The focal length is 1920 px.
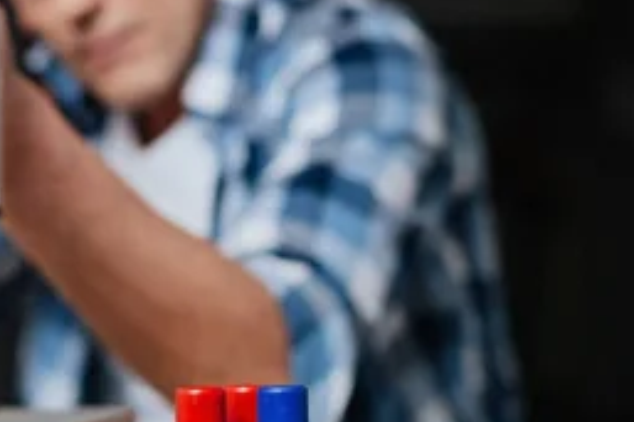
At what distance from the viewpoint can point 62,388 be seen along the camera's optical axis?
61.3 inches

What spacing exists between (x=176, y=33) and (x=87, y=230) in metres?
0.48

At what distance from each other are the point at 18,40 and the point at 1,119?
33 centimetres

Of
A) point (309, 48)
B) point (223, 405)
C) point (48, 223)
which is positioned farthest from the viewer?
point (309, 48)

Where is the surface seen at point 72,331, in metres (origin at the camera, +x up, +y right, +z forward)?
(-0.10, -0.20, 1.55)

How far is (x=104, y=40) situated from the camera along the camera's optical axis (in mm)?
1600

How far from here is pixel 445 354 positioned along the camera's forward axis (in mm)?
1612

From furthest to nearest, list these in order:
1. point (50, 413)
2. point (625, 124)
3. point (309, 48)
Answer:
1. point (625, 124)
2. point (309, 48)
3. point (50, 413)

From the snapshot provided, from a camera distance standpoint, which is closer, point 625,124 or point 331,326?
point 331,326

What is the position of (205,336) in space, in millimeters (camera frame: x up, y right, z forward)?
(-78, -69, 1196)

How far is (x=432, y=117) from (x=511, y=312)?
11214 millimetres

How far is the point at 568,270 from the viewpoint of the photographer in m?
11.7

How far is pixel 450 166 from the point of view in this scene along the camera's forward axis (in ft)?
4.90

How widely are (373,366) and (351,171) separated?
9.3 inches

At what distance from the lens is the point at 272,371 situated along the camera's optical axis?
47.6 inches

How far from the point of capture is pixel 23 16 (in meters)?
1.59

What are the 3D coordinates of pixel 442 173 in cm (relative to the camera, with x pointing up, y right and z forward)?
(3, 10, 148)

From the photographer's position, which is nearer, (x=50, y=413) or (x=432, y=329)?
(x=50, y=413)

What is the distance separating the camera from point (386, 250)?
1323mm

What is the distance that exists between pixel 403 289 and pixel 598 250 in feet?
30.0

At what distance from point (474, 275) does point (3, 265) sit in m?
0.40

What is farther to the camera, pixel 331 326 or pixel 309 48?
pixel 309 48

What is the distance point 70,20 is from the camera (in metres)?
1.58
